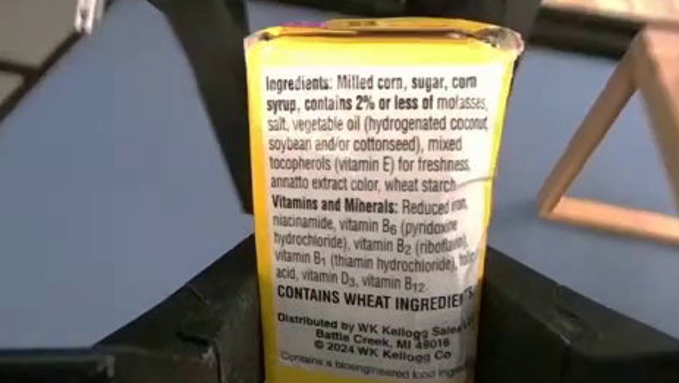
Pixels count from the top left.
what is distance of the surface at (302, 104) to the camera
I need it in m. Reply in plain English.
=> Looking through the camera, the surface at (302, 104) is about 0.069 metres away.
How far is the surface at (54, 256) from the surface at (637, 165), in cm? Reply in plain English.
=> Straight-line distance, the surface at (54, 256) to the surface at (637, 165): 50.1 centimetres.
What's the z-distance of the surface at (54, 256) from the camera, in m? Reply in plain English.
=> The surface at (54, 256) lies at roughly 0.344 metres from the camera.
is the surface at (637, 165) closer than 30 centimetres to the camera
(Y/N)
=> N
